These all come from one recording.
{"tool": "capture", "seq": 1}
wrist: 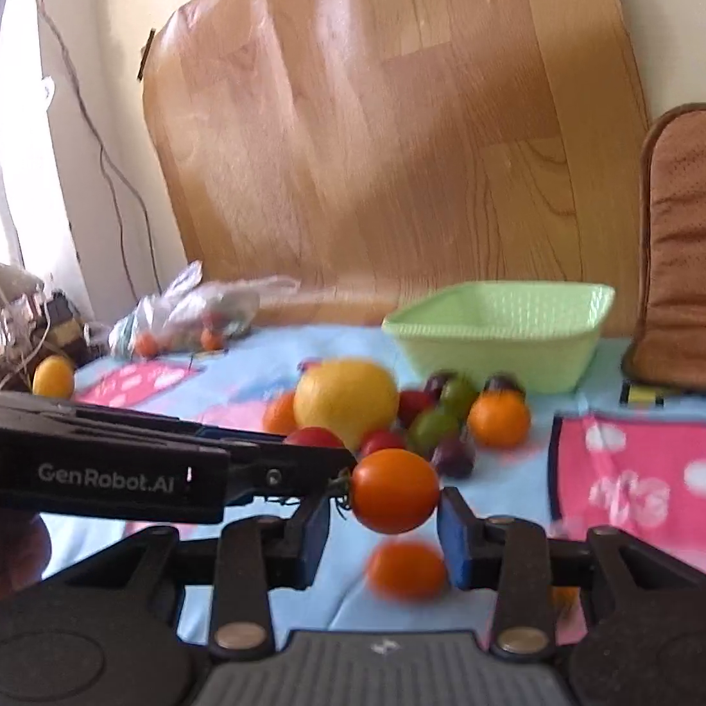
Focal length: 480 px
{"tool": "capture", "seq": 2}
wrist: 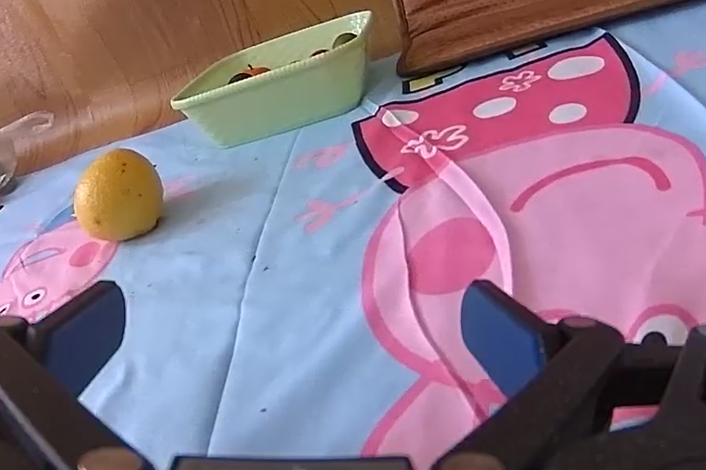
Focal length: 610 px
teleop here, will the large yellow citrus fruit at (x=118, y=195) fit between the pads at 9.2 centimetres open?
yes
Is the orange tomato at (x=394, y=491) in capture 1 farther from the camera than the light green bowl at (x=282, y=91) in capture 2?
no
